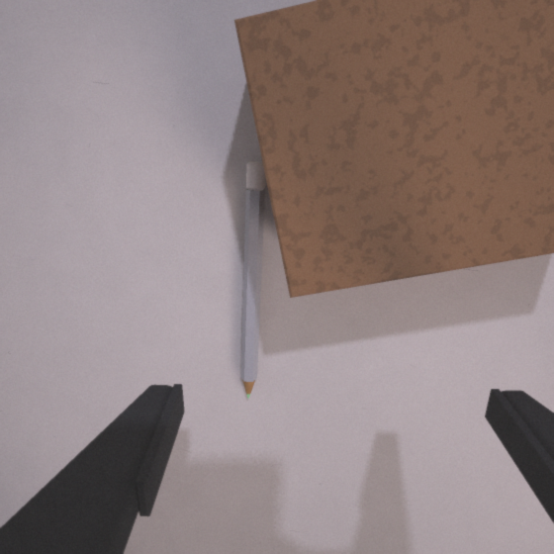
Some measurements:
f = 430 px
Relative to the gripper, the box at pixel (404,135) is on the right.
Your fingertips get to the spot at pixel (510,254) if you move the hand 5.1 cm to the right, 3.5 cm up and 2.0 cm forward.
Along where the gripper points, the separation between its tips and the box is 2.2 cm.
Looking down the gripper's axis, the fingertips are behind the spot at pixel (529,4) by 2.3 cm.
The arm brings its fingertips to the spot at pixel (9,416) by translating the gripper 15.0 cm to the left, 6.8 cm down and 7.4 cm forward.
